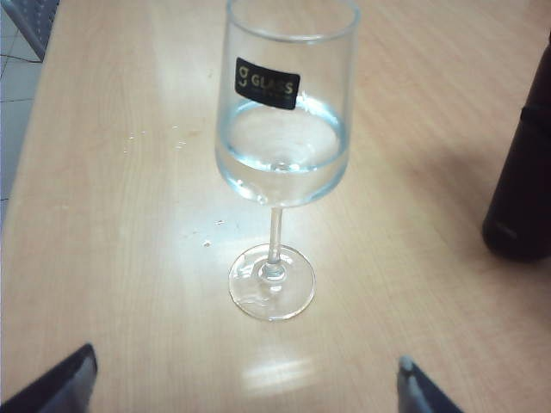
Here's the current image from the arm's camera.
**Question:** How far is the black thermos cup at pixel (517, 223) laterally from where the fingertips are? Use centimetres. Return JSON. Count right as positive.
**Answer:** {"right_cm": 20.5}

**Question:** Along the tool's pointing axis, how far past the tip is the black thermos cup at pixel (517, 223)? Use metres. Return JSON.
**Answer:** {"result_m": 0.220}

